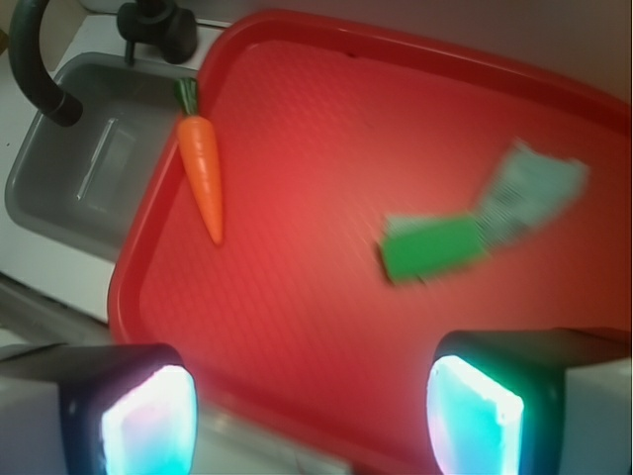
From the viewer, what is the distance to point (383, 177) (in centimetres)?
25.6

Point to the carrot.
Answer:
[202,175]

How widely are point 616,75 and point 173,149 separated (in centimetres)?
36.3

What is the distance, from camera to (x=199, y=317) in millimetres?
252

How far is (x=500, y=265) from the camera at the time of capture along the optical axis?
23.7cm

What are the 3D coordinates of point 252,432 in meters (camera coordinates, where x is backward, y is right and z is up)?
(-0.234, -0.035, -0.140)

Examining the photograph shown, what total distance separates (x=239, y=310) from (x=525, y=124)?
27.4 centimetres

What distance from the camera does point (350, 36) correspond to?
267 millimetres

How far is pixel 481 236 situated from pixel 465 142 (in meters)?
0.08

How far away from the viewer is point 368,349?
0.24m

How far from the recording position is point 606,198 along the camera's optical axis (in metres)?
0.24

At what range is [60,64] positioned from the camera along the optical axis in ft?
1.02

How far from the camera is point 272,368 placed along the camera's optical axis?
24.0 centimetres

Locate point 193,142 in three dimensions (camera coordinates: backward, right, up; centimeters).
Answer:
(-25.7, -8.5, 8.0)

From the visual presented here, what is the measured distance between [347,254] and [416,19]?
20.1 centimetres
